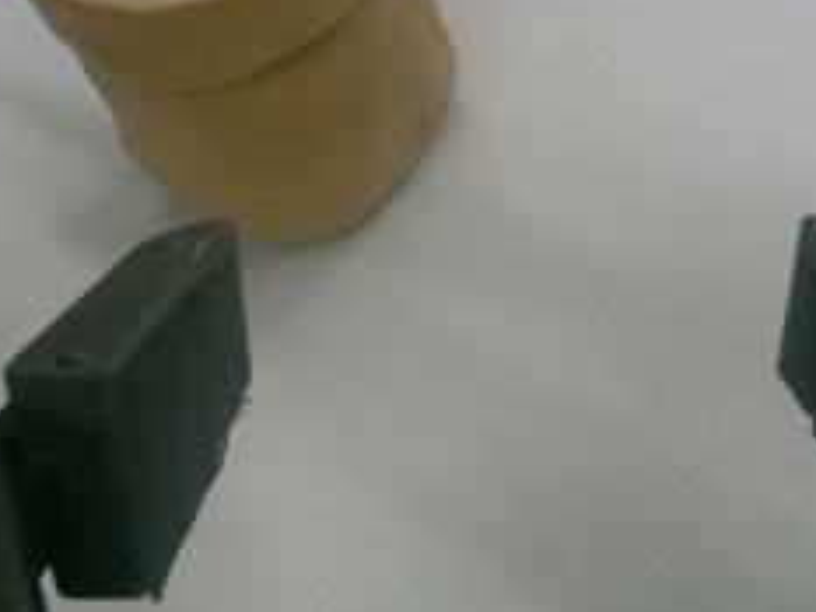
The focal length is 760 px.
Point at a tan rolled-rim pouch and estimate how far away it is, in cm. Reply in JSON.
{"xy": [274, 82], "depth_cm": 14.6}
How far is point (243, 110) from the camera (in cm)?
14.9
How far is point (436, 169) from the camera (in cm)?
20.1
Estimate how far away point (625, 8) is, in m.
0.23
